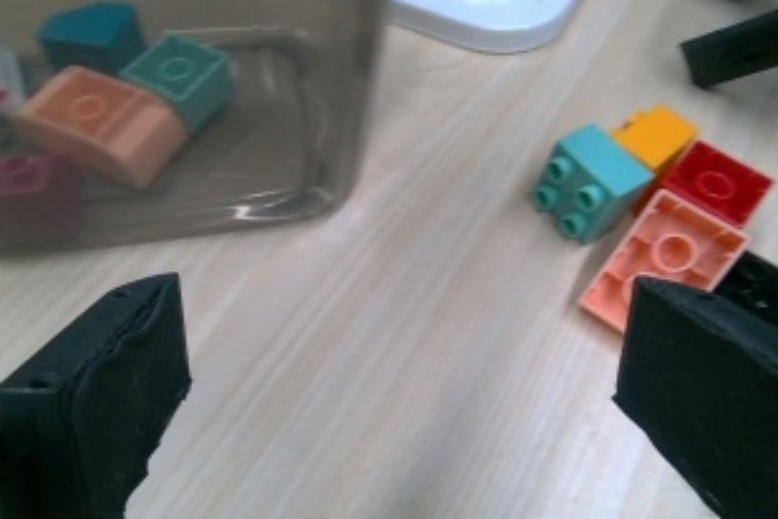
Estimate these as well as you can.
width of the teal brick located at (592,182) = 34 mm
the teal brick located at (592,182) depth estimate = 198 mm
